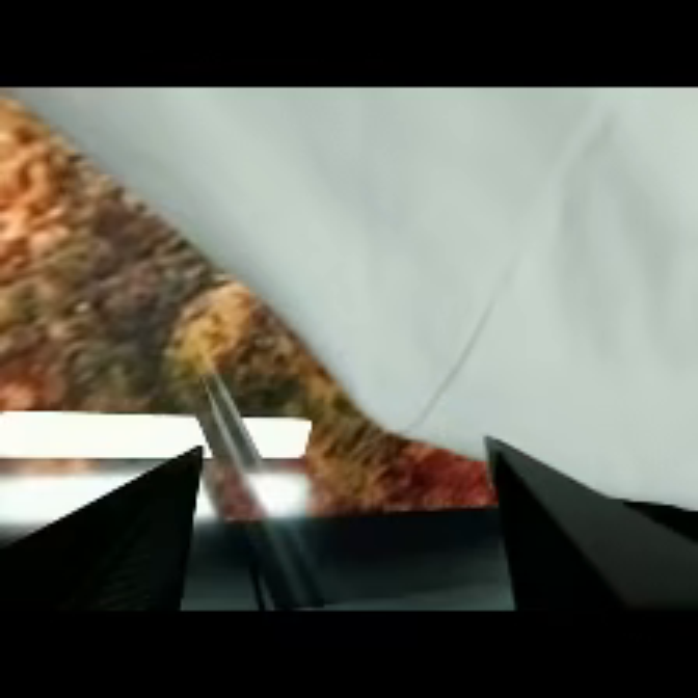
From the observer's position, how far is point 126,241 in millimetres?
174

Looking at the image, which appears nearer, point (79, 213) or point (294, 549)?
point (79, 213)

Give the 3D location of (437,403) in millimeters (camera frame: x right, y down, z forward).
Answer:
(35, 13, 235)

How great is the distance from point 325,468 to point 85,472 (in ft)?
0.229

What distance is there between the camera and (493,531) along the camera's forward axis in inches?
10.60

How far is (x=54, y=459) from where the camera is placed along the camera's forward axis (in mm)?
191

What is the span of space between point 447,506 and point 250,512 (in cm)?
7.1

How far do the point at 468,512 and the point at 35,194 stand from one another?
0.174 meters

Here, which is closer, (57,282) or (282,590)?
(57,282)

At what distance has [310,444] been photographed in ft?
0.722

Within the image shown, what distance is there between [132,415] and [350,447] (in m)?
0.067

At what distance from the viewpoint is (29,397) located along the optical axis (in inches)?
7.14

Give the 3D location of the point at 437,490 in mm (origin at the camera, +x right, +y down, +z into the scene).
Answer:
(37, 43, 250)

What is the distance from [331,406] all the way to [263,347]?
0.099ft

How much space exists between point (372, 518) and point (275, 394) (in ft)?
0.203

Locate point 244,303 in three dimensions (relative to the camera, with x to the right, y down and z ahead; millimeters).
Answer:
(-21, -15, 193)

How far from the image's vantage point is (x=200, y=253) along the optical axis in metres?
0.183

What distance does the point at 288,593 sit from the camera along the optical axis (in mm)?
241

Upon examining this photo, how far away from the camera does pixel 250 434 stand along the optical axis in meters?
0.211

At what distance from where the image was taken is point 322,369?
0.693ft
